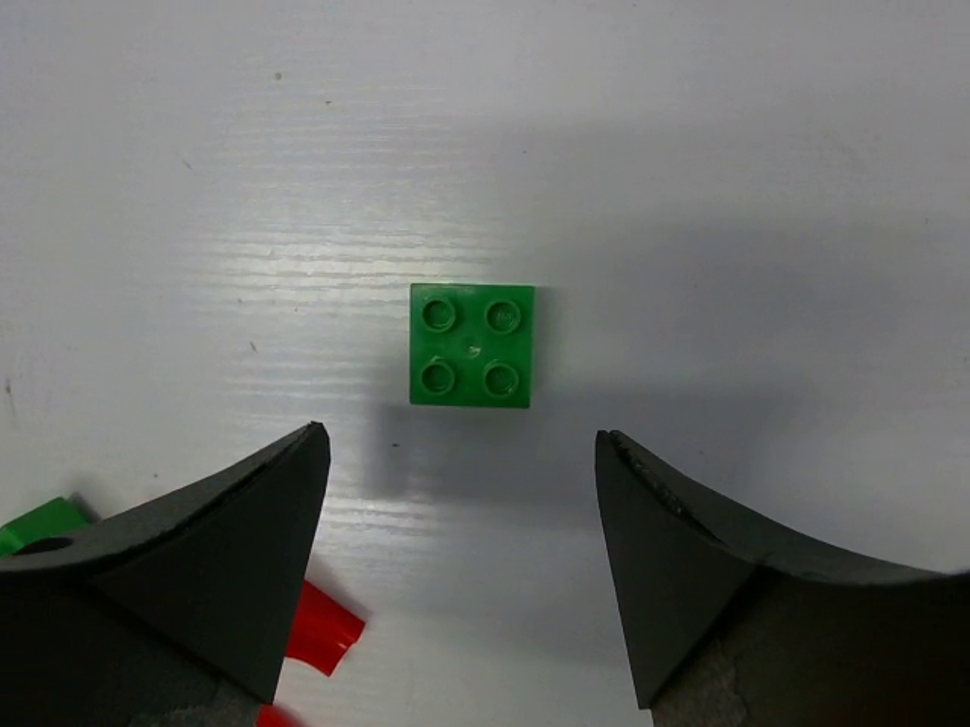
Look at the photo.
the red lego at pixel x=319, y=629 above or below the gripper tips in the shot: below
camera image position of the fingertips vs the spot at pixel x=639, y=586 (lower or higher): higher
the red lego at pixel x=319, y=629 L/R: left
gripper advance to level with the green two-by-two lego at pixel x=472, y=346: 24 millimeters
